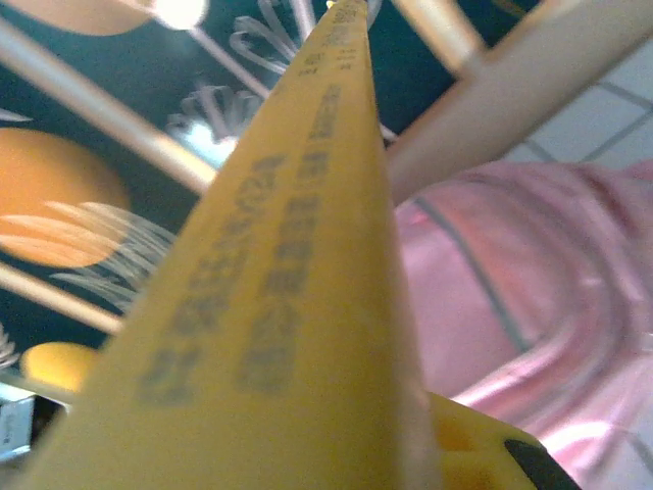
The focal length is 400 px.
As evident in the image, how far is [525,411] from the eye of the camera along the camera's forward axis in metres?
0.274

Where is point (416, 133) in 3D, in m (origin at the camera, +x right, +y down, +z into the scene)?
(0.123, -0.157, 0.545)

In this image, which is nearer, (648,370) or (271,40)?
(648,370)

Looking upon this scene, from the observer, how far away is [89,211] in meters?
0.583

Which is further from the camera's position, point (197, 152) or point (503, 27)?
point (197, 152)

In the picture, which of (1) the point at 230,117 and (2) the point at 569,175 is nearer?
(2) the point at 569,175

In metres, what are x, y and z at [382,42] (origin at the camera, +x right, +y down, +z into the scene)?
(0.066, -0.246, 0.476)

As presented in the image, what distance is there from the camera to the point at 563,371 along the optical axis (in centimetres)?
27.0

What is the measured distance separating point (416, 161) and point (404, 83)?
0.111 meters

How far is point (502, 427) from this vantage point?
2.58 inches

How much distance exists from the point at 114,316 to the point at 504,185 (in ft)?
2.177

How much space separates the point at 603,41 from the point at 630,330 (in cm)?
40.0

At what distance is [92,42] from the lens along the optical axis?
452 mm

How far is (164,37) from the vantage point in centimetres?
45.5

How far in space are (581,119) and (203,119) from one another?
0.464 m

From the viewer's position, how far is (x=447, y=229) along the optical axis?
37.0 cm

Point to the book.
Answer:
(275, 306)

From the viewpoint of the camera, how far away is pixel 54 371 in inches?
31.14
